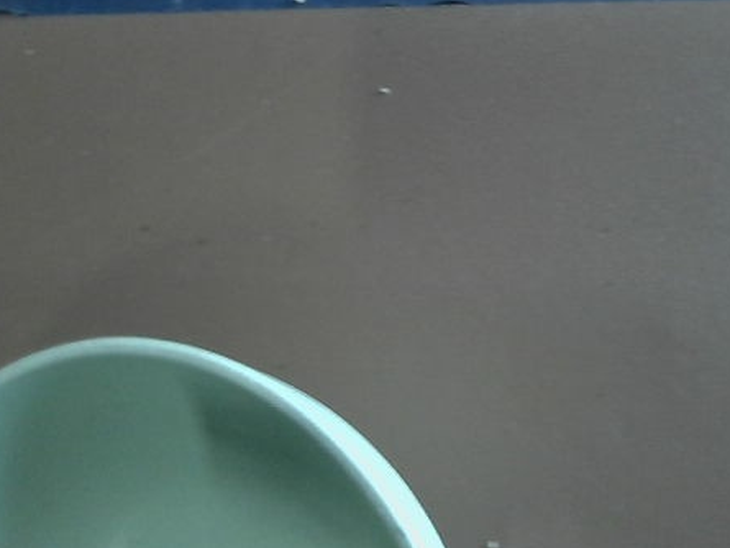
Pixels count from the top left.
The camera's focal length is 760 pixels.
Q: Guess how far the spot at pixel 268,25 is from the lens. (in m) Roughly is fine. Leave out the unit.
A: 0.20
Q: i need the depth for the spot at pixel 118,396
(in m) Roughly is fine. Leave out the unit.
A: 0.18
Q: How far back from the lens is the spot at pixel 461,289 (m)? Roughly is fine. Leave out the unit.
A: 0.19
